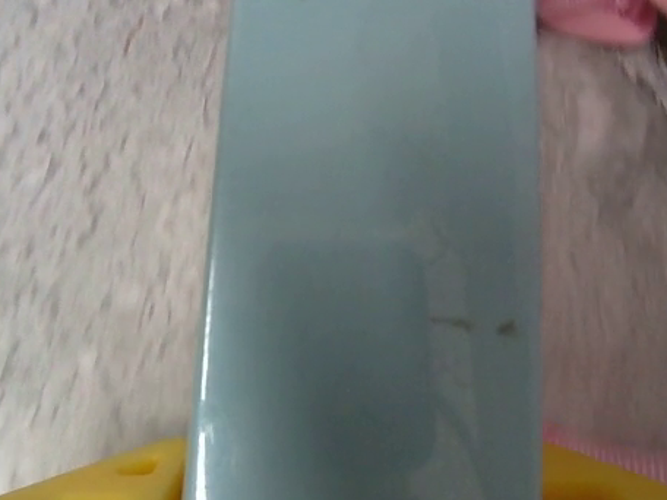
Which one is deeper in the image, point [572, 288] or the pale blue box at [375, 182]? point [572, 288]
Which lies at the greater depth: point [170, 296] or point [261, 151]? point [170, 296]
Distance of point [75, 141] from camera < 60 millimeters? Nope.
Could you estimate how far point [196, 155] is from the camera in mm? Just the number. 116
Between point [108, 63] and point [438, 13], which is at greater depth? point [108, 63]
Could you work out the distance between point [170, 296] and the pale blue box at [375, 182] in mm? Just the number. 59
